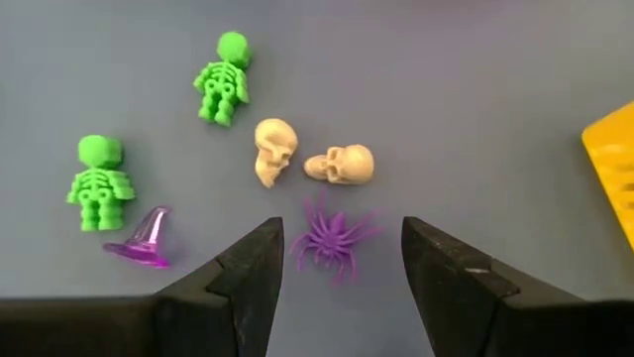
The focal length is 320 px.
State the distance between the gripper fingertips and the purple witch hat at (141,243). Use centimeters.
Around 7.6 cm, I'd say.
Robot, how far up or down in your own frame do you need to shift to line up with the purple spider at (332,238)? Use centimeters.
Estimate: 0.7 cm down.
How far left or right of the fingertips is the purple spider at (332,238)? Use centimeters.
0.4 cm to the left, more or less.
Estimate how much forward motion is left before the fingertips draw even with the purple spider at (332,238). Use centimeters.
Around 0.7 cm to go.
